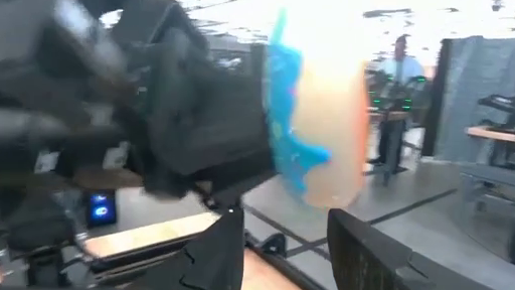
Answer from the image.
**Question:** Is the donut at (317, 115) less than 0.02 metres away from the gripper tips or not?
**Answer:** no

